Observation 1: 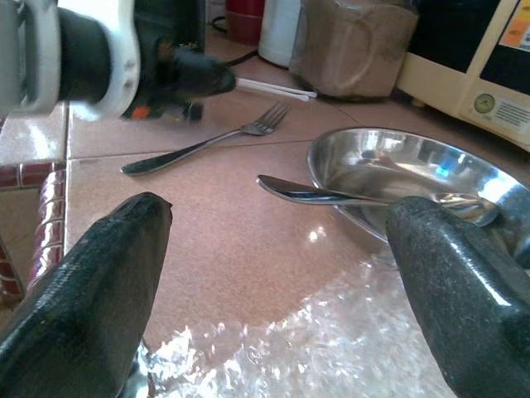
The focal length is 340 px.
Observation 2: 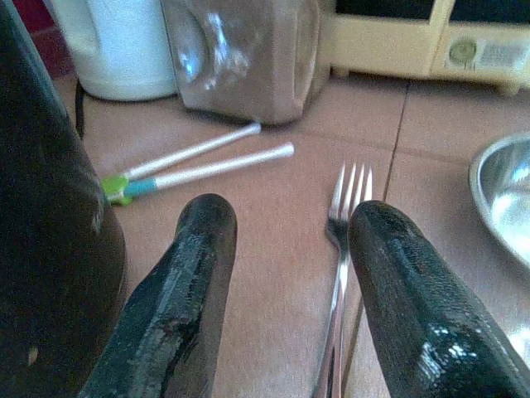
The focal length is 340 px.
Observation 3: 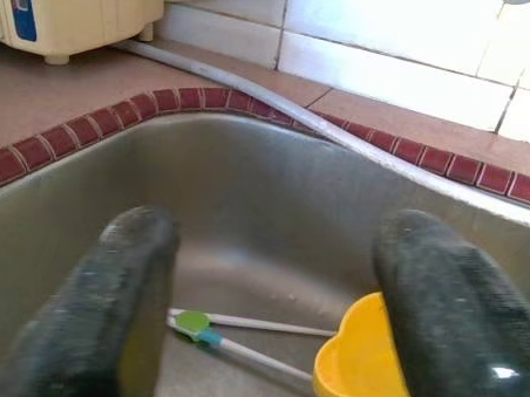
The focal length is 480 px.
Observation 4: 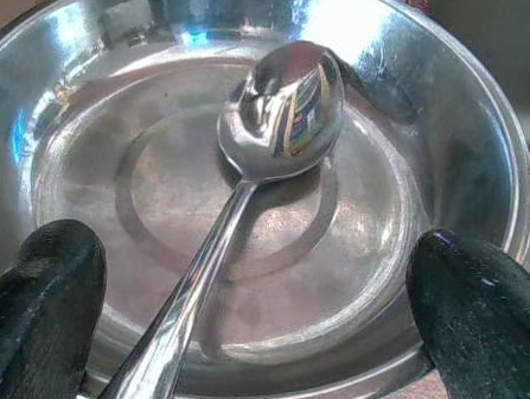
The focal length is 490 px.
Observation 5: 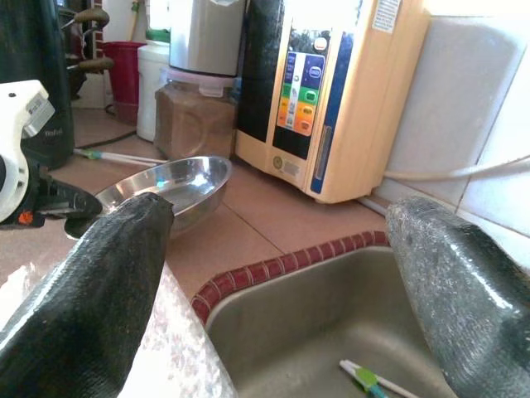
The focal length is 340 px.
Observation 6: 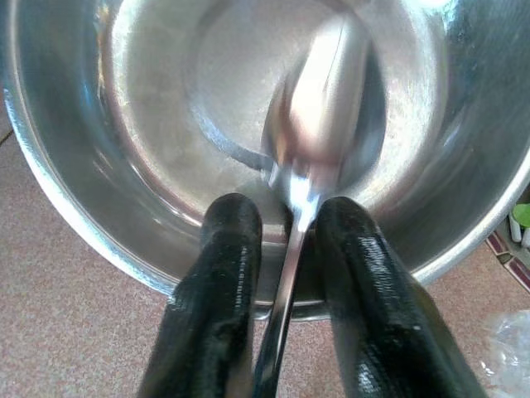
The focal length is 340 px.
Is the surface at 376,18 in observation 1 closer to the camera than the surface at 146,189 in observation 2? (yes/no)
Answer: no
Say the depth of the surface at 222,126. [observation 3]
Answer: roughly 36.2 cm
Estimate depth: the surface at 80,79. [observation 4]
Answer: roughly 17.0 cm
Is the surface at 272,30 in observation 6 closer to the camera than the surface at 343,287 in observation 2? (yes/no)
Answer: yes
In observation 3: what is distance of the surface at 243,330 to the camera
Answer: roughly 36.8 cm
